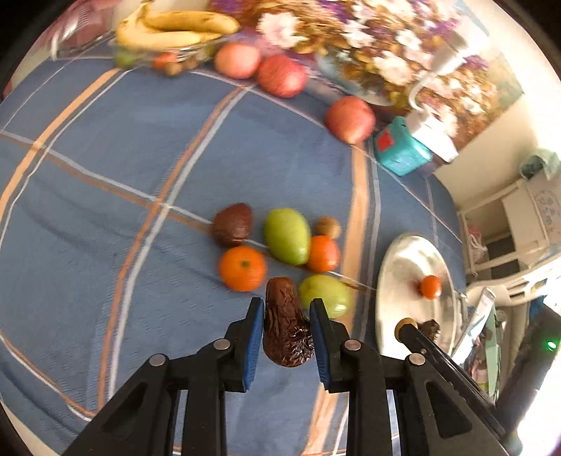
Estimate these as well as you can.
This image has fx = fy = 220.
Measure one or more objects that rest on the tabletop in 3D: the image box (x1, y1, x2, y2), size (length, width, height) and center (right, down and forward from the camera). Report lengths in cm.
- green fruit: [264, 208, 311, 266]; [4.6, 3.7, 3.0]; [0.4, 1.0, 19.4] cm

